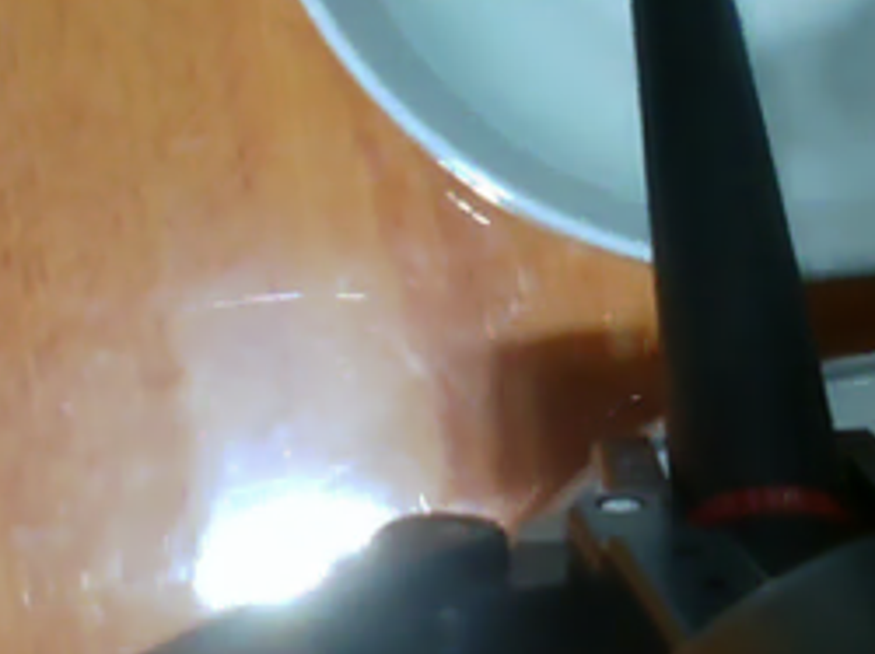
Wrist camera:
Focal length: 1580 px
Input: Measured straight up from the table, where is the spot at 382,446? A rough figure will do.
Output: 0 centimeters
